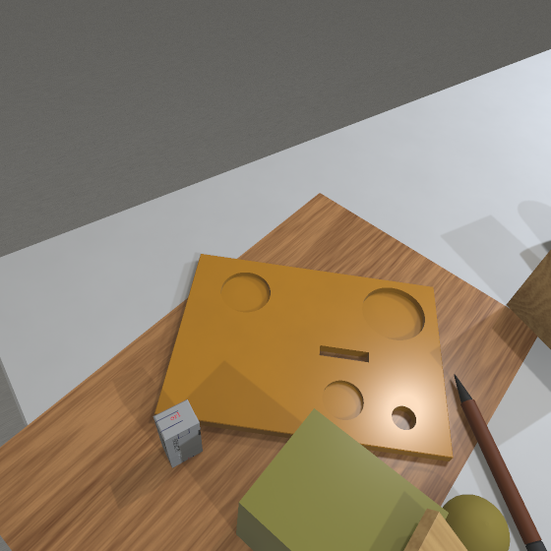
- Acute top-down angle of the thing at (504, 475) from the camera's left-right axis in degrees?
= 78
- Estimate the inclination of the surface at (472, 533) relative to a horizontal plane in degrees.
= 30
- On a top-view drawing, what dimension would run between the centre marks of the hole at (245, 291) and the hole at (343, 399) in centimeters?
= 12
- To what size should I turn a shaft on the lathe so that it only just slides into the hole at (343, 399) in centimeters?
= 3
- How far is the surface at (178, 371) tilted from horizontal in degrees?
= 0
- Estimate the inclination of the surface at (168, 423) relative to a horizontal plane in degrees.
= 0
